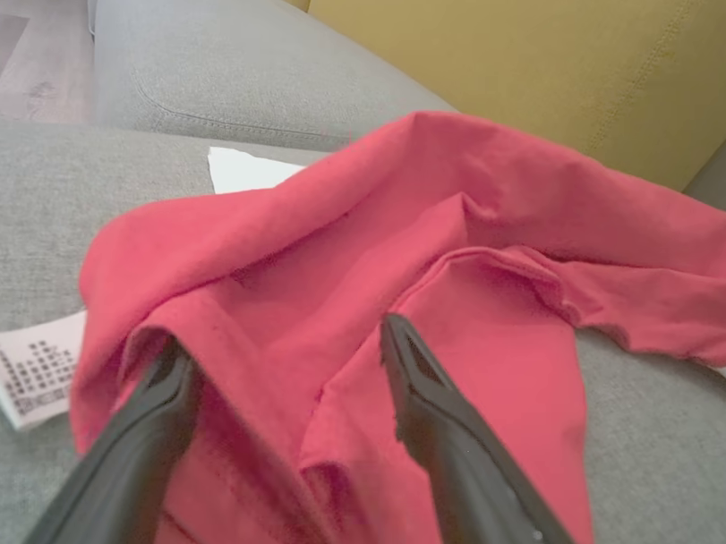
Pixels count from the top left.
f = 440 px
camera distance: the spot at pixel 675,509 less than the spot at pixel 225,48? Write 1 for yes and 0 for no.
1
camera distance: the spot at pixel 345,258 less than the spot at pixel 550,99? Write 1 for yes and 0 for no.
1
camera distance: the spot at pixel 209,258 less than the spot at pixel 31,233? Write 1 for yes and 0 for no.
1
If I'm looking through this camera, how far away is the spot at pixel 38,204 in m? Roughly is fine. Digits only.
0.16
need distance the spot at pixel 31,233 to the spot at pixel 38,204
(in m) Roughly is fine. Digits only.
0.02
